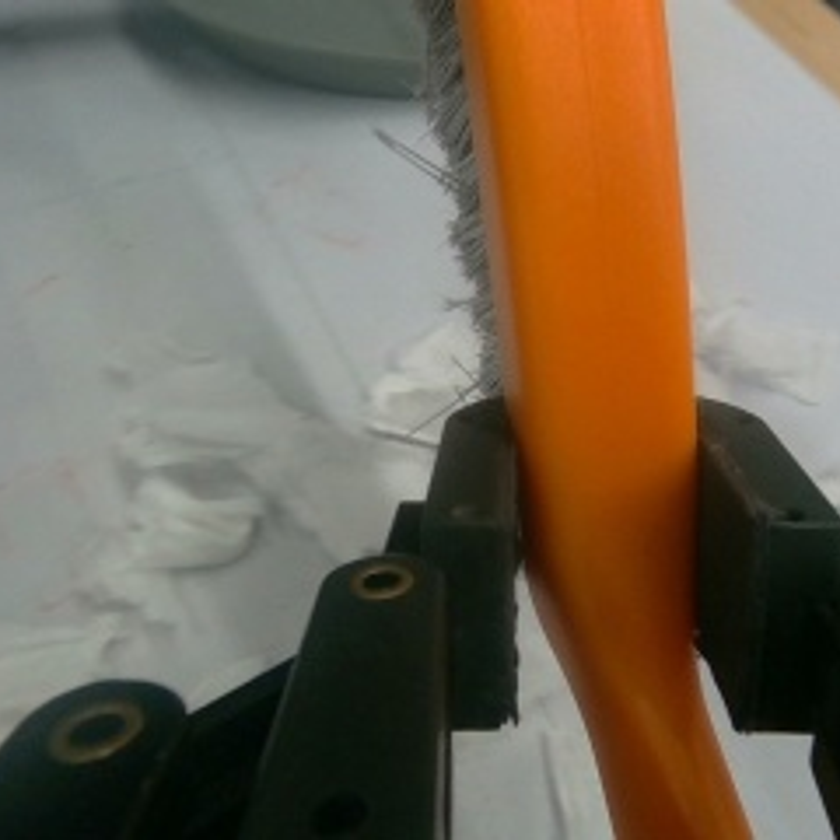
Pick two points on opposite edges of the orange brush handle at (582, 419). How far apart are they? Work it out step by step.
Actual size ≈ 2.2 cm
Endpoints: (514, 427), (695, 408)
Size in the image = √((695 − 514)² + (427 − 408)²) = 182 px
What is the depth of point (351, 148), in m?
0.322
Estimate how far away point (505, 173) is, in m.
0.084
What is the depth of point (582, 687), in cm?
9.6
